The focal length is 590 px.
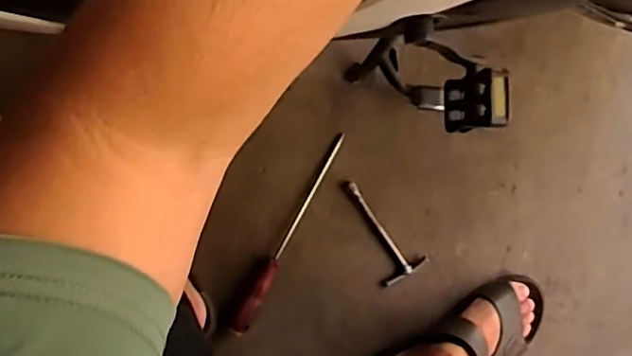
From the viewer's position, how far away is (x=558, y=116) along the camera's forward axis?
901 millimetres

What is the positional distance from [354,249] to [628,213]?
432 millimetres

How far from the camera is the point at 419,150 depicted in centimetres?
87.6

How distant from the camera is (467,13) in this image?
57.1cm

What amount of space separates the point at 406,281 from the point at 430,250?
0.188ft

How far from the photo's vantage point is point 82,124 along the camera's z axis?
185mm

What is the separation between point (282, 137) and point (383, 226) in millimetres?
196

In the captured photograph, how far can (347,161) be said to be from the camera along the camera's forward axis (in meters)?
0.858

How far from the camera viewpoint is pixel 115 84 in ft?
0.597

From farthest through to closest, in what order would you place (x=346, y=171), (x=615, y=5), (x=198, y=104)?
(x=346, y=171) → (x=615, y=5) → (x=198, y=104)

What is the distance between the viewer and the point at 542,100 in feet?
2.926

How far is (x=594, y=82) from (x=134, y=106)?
871 mm

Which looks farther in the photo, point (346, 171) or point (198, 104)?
point (346, 171)

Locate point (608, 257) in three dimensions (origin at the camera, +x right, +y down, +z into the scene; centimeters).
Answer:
(45.2, 12.2, 91.9)

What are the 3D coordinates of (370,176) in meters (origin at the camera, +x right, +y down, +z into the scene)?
(0.079, -0.002, 0.865)

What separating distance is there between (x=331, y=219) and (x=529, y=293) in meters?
0.307

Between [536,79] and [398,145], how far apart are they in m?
0.232

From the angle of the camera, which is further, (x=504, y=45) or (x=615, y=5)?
(x=504, y=45)

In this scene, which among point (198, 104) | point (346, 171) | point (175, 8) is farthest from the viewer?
point (346, 171)

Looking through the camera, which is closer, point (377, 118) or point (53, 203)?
point (53, 203)

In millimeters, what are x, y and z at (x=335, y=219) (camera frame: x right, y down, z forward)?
(28, 59, 855)

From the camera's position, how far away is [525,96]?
890 millimetres

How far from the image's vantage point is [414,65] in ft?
2.858
